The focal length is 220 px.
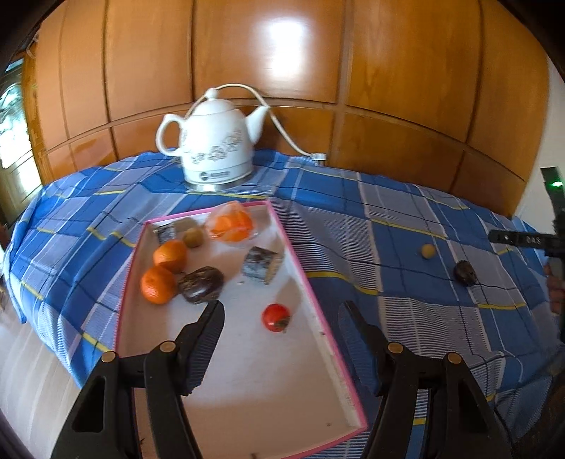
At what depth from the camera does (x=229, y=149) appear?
355mm

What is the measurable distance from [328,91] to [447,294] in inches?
19.09

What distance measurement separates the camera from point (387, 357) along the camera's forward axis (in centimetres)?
6.7

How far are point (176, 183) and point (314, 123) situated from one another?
35.7 cm

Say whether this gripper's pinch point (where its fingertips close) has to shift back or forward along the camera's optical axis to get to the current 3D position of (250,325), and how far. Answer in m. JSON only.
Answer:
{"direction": "forward", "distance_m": 0.066}

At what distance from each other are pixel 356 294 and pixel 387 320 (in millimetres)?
47

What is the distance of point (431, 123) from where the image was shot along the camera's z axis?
391 millimetres

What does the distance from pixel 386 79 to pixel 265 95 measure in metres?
0.30

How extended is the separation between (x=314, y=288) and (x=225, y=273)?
4.03 inches

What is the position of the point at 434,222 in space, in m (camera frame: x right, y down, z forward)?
(0.319, -0.049, 0.365)

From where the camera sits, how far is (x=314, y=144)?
1.675ft

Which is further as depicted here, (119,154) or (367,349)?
(119,154)

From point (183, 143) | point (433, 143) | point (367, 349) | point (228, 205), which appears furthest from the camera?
point (433, 143)

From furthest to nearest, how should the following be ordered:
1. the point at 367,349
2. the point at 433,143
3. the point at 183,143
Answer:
the point at 433,143
the point at 183,143
the point at 367,349

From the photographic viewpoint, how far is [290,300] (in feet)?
0.72

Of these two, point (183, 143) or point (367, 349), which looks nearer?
point (367, 349)

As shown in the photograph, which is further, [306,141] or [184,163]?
[306,141]

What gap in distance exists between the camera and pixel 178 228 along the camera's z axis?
0.946 feet

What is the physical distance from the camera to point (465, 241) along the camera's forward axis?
0.33 meters

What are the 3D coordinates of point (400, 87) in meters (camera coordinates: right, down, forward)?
(0.287, -0.381, 0.356)

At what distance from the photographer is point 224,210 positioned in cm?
25.5

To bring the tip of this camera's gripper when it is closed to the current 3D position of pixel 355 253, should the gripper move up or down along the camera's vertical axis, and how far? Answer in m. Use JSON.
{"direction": "up", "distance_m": 0.024}

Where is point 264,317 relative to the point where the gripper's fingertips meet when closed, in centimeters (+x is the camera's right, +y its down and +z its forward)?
(-1.4, 2.8, 5.2)

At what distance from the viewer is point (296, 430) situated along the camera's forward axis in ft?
0.41

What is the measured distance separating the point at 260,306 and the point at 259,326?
2.3 cm

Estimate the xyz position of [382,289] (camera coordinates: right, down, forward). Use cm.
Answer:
(12.4, 5.3, 24.0)

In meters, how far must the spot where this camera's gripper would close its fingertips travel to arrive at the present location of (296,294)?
0.10
